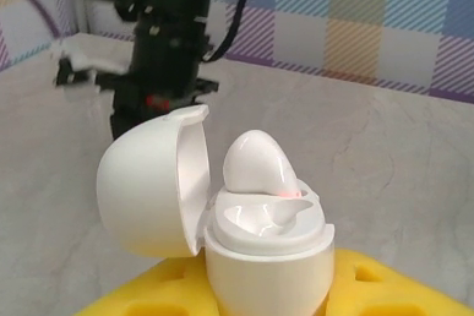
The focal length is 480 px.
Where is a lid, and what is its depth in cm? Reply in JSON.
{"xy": [152, 173], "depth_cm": 6.6}
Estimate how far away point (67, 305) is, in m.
0.371
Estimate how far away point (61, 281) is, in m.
0.391
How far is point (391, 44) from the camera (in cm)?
75.2
